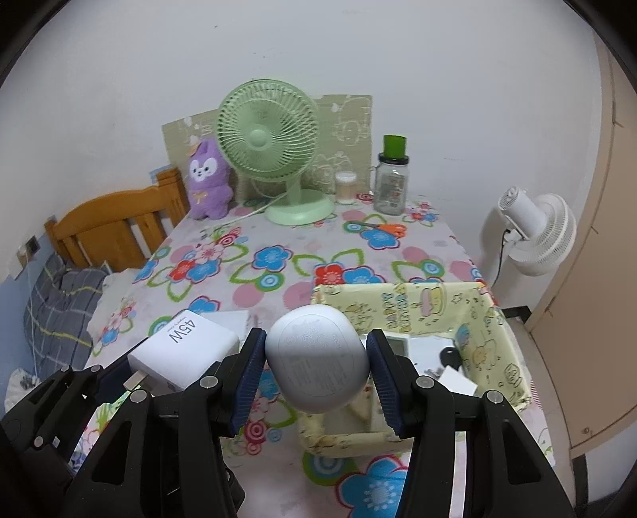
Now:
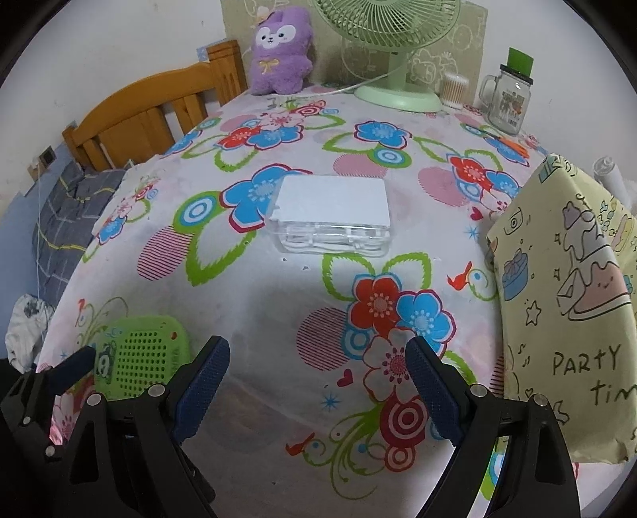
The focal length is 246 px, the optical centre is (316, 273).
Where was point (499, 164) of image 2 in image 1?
[362, 258]
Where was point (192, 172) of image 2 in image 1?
[154, 300]
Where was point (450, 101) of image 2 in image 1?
[344, 199]
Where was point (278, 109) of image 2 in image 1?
[208, 240]
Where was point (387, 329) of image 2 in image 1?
hidden
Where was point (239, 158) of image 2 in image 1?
[181, 291]
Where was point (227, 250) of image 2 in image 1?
hidden
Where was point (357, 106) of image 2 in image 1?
[263, 229]
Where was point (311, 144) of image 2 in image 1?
[223, 277]
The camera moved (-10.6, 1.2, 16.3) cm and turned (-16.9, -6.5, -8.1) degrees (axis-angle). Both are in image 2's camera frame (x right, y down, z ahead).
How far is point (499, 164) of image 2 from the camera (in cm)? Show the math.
In image 1: (362, 258)
Lens distortion: too large to triangulate
Depth by eye ≈ 24.2 cm
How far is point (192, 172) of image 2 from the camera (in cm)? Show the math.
In image 1: (154, 300)
Lens distortion: too large to triangulate
Depth by eye ≈ 24.9 cm
